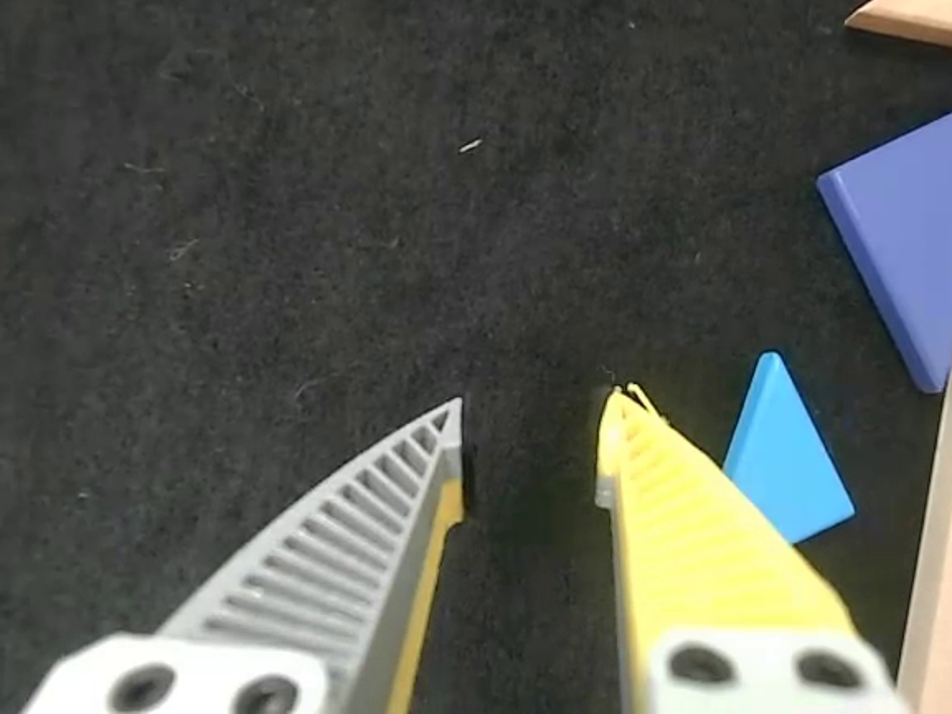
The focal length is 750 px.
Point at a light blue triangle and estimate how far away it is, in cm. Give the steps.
Position in the image: (784, 455)
Endpoints: (745, 400), (813, 535)
Size in pixels = √((813 − 745)² + (535 − 400)²) = 151 px
True size ≈ 2.8 cm
Depth = focal length × true size / size in pixels = 750 × 2.8 / 151 = 13.9 cm
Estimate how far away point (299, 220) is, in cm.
15.3
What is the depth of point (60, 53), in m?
0.155
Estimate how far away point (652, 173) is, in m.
0.154
